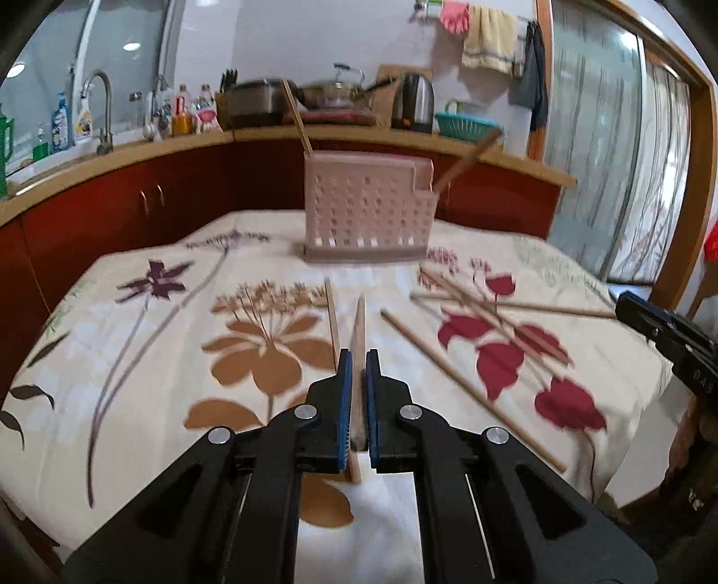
The segment joining the spot at column 307, row 332 and the pink holder near column 365, row 212 has a length of 175mm.
The distance from the camera to the pink holder near column 365, row 212 is 348mm.
Along the optical axis, the spot at column 204, row 77 is offset behind the spot at column 421, row 291 by 670mm.
From the viewpoint of this photo, the spot at column 307, row 332 is 263mm away.
As the crow flies, the spot at column 559, row 192 to the spot at column 494, row 386 is 707mm.
